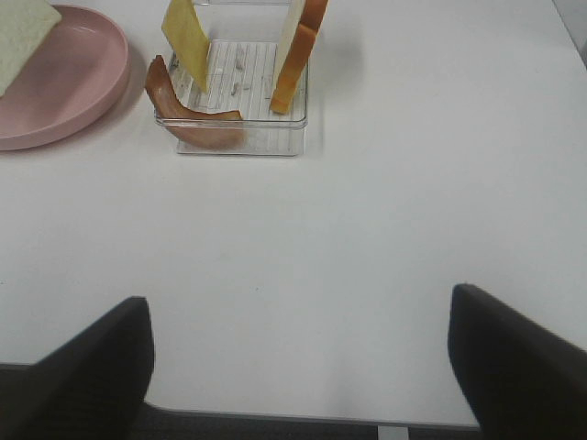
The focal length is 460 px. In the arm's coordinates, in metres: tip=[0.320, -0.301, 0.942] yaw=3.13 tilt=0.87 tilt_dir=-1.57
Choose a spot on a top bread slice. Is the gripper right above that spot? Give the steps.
Top bread slice: at (304, 17)
Where the gripper would land: (289, 404)
Gap right in the image ~ 0.014 m
Gap up in the image ~ 0.282 m
Image right, in the arm's axes = (cos(yaw), sin(yaw)) = (cos(3.13), sin(3.13)) = (-1.000, 0.012)
Image up, in the arm's axes = (-sin(yaw), cos(yaw)) = (-0.012, -1.000)
Move = gap right * image right + gap up * image up = 0.014 * (-1.000, 0.012) + 0.282 * (-0.012, -1.000) = (-0.017, -0.282) m
Target = tip + move = (0.320, -0.301) + (-0.017, -0.282) = (0.303, -0.583) m
Length of the move = sqrt((-0.017)**2 + (-0.282)**2) = 0.283 m
Lined up (within 0.02 m)? 0.283 >= 0.02, so no
